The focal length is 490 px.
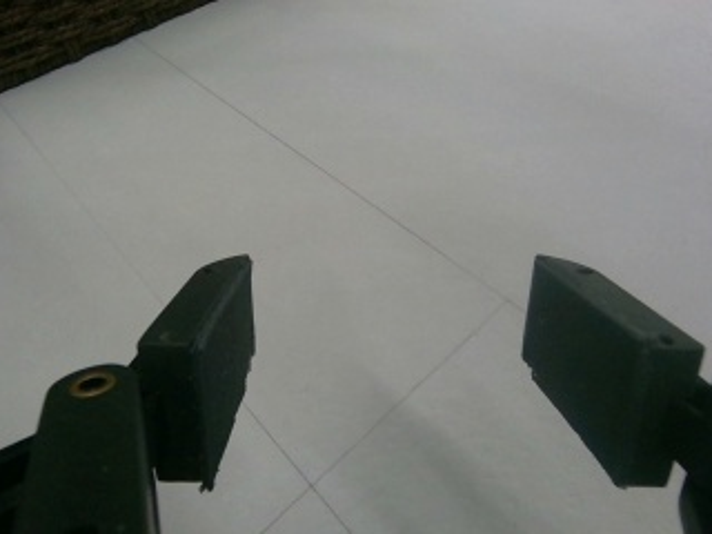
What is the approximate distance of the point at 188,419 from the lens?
6.9 centimetres

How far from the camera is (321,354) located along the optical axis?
16.6cm

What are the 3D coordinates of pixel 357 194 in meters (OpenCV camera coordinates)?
(0.000, -0.032, 0.213)

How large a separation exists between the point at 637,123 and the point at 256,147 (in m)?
0.181

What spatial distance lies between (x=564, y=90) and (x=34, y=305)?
263mm

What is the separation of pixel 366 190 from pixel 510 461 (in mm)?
123

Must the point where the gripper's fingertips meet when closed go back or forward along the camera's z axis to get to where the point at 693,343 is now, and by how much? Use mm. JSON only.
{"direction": "back", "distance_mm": 44}

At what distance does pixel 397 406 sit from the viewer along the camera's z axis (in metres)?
0.153

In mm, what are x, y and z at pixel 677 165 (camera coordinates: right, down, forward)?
(139, -44, 210)

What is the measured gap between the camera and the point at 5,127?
26.1 centimetres

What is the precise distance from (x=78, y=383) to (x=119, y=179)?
19.0 cm

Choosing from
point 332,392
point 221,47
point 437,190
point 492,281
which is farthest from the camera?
point 221,47

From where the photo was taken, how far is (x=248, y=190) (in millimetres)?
218

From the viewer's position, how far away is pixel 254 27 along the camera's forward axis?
0.311 metres

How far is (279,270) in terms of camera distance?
0.621 ft

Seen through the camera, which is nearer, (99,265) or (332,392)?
(332,392)

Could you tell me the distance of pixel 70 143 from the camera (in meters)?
0.248

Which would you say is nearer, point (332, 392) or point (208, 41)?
point (332, 392)

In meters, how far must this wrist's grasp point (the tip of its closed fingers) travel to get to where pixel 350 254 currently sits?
0.081

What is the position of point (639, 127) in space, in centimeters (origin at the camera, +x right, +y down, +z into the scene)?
(13.3, -6.5, 22.7)

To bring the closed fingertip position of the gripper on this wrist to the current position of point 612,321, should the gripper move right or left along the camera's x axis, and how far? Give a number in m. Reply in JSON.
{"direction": "right", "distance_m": 0.033}

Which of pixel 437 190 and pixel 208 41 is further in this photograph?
pixel 208 41

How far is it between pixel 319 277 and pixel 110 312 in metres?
0.081

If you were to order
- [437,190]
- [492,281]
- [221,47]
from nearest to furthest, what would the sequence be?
[492,281], [437,190], [221,47]

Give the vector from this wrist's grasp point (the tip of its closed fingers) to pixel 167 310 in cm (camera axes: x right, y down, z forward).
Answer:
(-3.7, 0.1, -3.6)

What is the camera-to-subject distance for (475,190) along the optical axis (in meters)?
0.209

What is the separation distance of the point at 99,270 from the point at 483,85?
0.207m
